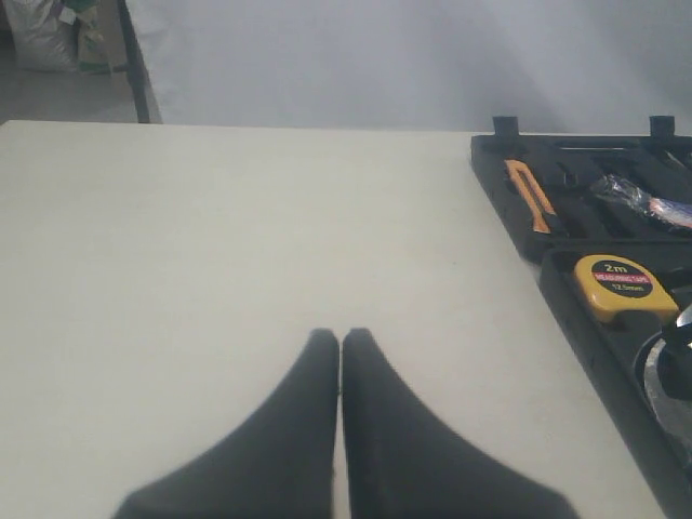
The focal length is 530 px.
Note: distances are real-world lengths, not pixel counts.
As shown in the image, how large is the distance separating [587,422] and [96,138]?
1.757 feet

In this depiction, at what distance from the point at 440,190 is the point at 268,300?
7.93 inches

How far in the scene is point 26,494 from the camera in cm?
30.2

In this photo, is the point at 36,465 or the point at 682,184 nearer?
the point at 36,465

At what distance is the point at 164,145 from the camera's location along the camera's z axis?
0.570 metres

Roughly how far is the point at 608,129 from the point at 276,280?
50.2cm

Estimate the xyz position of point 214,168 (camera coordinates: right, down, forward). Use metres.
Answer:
(-0.129, -0.067, 0.531)

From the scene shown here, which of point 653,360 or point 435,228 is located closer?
point 653,360

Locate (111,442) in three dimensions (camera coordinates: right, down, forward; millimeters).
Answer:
(-137, 122, 316)

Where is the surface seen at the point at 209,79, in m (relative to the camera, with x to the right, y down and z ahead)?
(-0.178, -0.206, 0.706)

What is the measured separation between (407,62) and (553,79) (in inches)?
6.91

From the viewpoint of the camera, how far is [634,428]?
29.0cm

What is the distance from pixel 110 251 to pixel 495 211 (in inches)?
12.87

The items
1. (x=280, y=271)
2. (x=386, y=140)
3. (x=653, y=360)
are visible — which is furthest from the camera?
(x=386, y=140)

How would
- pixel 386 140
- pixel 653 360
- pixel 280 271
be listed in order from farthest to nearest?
pixel 386 140 > pixel 280 271 > pixel 653 360

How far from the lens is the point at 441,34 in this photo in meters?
0.640

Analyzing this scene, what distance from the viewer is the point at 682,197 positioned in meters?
0.447

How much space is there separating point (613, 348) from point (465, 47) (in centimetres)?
44.3

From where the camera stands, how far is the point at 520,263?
41.3cm

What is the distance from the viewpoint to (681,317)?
0.306m

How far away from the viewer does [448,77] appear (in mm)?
665

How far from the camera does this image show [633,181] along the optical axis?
0.476 metres

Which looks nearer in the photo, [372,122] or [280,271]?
[280,271]
